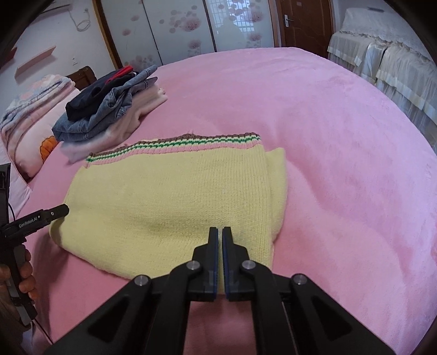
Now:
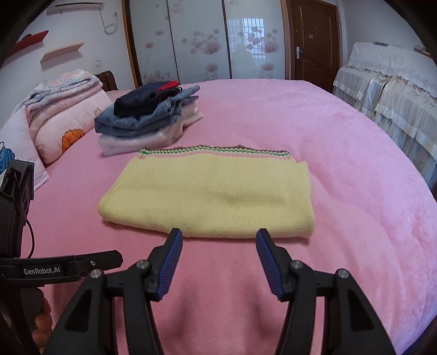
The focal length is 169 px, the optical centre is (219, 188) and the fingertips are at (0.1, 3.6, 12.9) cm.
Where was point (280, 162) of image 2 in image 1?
[238, 153]
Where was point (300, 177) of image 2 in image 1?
[267, 177]
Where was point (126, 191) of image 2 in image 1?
[70, 211]
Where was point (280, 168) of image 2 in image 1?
[237, 163]
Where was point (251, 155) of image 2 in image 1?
[197, 147]
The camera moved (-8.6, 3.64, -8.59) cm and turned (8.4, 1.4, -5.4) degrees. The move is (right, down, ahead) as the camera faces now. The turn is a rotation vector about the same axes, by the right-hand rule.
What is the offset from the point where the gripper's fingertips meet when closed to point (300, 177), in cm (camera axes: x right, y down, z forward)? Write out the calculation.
In image 1: (267, 177)
Lens distortion: too large to triangulate
Estimated depth ≈ 24.6 cm
Right of the camera ≈ 12.9 cm
Down from the camera ≈ -1.7 cm
Offset = (right, down, depth) - fingertips = (12.9, -1.7, 24.6) - (0.1, 3.6, 12.9) = (12.8, -5.3, 11.7) cm
If I closed now, would that point be between the fingertips? no
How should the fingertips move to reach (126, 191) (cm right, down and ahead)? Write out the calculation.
In image 1: (70, 211)
Lens distortion: too large to triangulate
Estimated depth ≈ 25.9 cm
Right of the camera ≈ -16.0 cm
Down from the camera ≈ 0.6 cm
Offset = (right, down, depth) - fingertips = (-16.0, 0.6, 25.9) - (0.1, 3.6, 12.9) = (-16.1, -3.0, 13.0) cm
If I closed now, would that point be between the fingertips? no
